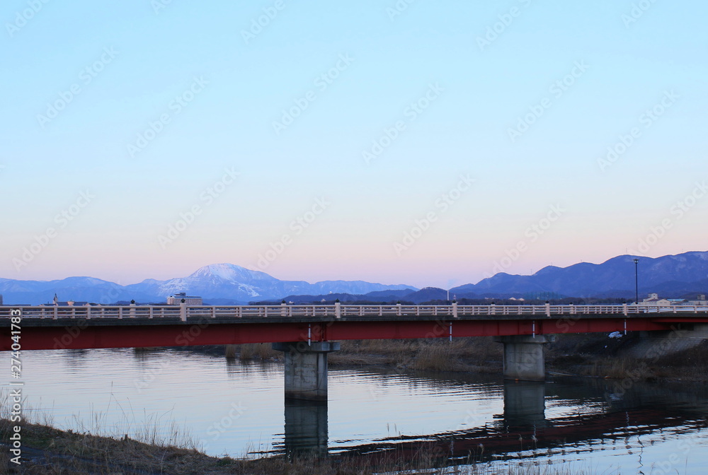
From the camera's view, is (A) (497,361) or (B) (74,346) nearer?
(B) (74,346)

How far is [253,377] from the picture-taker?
65312 mm

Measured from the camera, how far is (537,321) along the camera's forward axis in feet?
213

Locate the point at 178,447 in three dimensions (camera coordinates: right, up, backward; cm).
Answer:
(-739, -889, -2833)

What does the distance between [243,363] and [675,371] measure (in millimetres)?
46030

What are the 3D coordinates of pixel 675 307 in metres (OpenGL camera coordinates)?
(34.56, -7.57, -72.12)

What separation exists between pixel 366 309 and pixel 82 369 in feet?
109

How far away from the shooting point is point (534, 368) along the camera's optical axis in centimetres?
6425

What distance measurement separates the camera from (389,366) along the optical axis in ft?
253

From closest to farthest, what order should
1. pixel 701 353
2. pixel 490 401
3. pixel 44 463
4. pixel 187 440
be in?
pixel 44 463
pixel 187 440
pixel 490 401
pixel 701 353

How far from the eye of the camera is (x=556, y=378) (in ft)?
219

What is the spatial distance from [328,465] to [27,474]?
11.2 m

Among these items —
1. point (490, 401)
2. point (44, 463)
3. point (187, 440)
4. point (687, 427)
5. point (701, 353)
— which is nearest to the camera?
point (44, 463)

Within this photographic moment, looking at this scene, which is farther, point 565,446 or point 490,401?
point 490,401

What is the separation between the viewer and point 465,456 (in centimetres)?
3266

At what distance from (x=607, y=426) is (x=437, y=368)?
33263 mm

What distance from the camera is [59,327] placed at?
40.5m

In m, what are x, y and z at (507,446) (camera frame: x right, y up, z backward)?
(8.13, -11.10, -35.62)

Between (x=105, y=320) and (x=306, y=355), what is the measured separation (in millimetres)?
15979

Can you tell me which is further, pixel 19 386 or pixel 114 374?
pixel 114 374

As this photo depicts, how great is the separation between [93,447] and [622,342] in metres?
62.5

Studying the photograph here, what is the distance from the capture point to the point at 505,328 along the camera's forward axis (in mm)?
63031

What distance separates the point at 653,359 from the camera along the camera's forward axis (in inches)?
2660
